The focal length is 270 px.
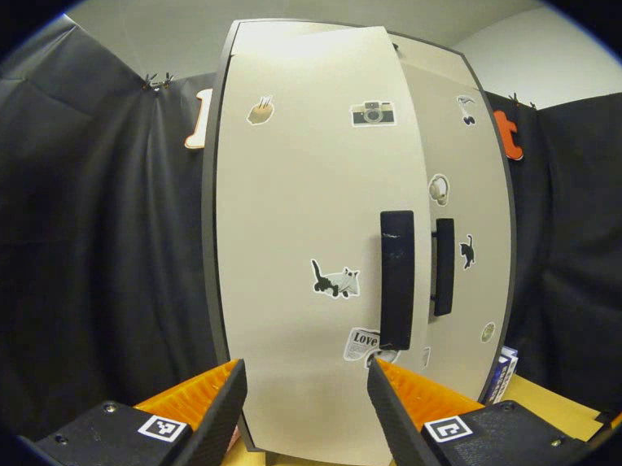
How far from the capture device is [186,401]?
8.0 cm

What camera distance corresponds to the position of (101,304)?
19.50 inches

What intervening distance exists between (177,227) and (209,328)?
38.5cm

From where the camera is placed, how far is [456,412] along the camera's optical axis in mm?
68

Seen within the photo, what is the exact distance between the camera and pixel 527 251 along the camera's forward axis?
0.782 m

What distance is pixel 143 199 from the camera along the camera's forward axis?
73.4cm

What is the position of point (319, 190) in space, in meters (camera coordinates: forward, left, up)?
(0.252, -0.008, 0.047)

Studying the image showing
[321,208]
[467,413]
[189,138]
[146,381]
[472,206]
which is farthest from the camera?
[189,138]

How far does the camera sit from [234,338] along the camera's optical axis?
252 millimetres

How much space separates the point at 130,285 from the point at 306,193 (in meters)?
0.691

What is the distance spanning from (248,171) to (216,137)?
0.240 feet

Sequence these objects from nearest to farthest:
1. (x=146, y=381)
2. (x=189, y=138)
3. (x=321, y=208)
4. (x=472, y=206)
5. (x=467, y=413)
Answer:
1. (x=467, y=413)
2. (x=321, y=208)
3. (x=472, y=206)
4. (x=146, y=381)
5. (x=189, y=138)

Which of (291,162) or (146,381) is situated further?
(146,381)

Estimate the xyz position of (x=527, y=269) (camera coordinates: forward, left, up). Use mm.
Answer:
(774, -878, -149)

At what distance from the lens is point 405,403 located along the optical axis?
0.274ft

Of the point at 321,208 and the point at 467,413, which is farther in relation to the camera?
the point at 321,208

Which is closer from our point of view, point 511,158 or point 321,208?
point 321,208

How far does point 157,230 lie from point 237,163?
636 millimetres

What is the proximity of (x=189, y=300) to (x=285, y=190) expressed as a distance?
666mm

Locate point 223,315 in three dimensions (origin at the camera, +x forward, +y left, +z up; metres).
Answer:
(0.258, 0.095, -0.101)

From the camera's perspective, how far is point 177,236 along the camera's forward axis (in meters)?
0.749

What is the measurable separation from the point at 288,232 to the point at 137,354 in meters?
0.716

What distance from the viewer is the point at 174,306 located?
729 millimetres
